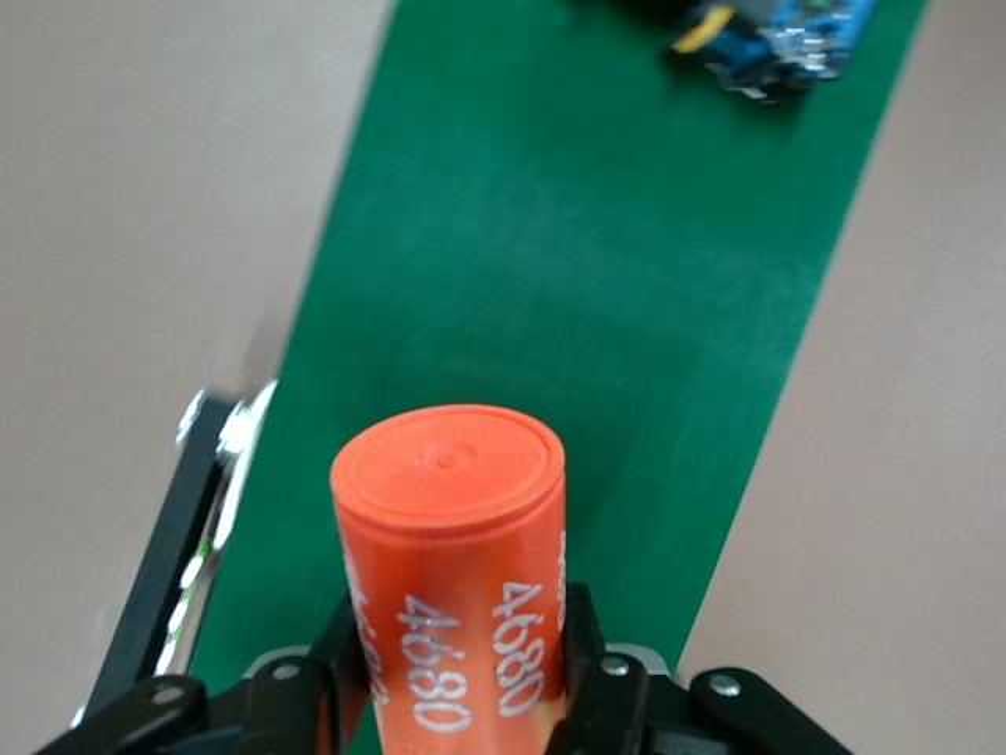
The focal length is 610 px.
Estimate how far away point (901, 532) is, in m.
0.297
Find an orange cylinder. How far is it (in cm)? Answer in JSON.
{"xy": [448, 494], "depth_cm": 11.0}
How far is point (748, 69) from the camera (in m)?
0.166
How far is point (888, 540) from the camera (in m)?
0.296
